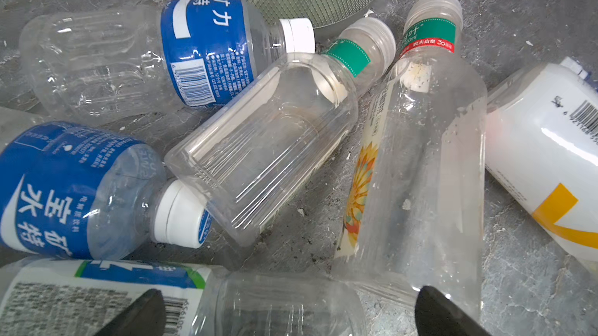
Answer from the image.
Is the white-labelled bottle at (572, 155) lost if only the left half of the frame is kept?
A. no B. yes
B
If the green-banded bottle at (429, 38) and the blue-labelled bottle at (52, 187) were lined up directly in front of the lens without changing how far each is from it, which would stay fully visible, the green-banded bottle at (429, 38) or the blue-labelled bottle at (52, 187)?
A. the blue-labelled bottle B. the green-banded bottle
A
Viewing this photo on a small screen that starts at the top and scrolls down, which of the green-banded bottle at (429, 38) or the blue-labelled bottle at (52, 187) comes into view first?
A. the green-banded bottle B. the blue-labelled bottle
A
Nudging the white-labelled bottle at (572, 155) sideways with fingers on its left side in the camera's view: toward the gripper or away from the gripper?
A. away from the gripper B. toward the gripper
A
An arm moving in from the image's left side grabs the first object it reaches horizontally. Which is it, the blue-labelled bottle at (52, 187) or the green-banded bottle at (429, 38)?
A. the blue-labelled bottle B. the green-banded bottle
A
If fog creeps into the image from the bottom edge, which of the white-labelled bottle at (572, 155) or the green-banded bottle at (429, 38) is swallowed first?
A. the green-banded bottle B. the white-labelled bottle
B
